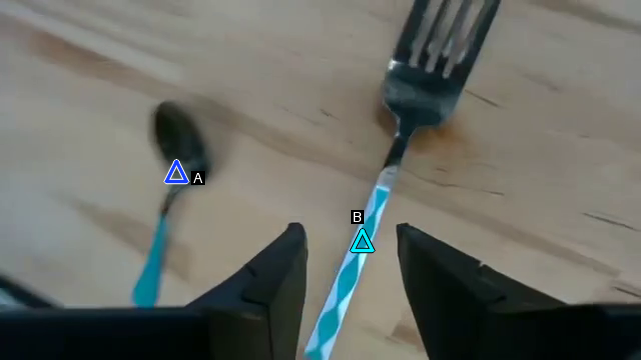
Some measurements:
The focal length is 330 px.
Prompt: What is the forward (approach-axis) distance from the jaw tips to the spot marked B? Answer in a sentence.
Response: Measured along the approach axis, the fingertips are short of the spot marked B by 4.5 cm.

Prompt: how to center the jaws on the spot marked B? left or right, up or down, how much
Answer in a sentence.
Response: For a straight-on approach to the spot marked B, shift the end effector 0.7 cm to the right and 2.8 cm down.

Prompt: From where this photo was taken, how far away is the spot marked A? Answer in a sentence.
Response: From the lens, the spot marked A is about 17.2 cm away.

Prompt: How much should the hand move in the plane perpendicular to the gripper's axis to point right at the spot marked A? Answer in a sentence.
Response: The planar move that aligns the end effector with the spot marked A is 9.0 cm to the left and 0.0 cm up.

